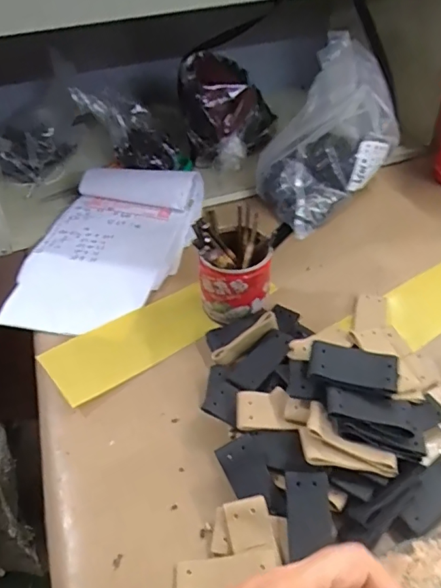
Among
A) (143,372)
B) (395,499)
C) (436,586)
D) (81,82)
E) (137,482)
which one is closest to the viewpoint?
(436,586)

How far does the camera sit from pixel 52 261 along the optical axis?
50.0 cm

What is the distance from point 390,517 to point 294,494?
6.1cm

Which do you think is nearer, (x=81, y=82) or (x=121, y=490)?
(x=121, y=490)

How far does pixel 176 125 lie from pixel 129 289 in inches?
10.73

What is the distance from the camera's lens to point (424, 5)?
0.601 m

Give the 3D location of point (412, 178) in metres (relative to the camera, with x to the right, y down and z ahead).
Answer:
(0.238, -0.143, 0.610)

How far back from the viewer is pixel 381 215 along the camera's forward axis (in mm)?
552

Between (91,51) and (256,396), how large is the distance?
0.489 metres

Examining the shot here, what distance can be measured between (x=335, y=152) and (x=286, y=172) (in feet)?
0.197

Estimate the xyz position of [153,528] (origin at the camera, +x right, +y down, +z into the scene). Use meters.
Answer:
(-0.044, 0.153, 0.320)

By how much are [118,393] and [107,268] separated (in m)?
0.162

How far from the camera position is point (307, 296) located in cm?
46.7

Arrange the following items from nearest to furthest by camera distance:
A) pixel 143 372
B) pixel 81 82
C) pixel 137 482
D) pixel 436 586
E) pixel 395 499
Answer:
1. pixel 436 586
2. pixel 395 499
3. pixel 137 482
4. pixel 143 372
5. pixel 81 82

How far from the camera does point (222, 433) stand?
1.217 ft

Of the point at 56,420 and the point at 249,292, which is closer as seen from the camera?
the point at 56,420

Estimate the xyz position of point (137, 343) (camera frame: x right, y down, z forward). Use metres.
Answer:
(-0.072, 0.043, 0.426)

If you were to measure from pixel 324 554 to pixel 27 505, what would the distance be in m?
0.637

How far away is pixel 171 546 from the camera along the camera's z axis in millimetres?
311

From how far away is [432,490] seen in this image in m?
0.322

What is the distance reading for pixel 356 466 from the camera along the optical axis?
12.60 inches

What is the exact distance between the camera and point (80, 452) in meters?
0.359

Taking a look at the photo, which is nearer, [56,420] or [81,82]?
[56,420]
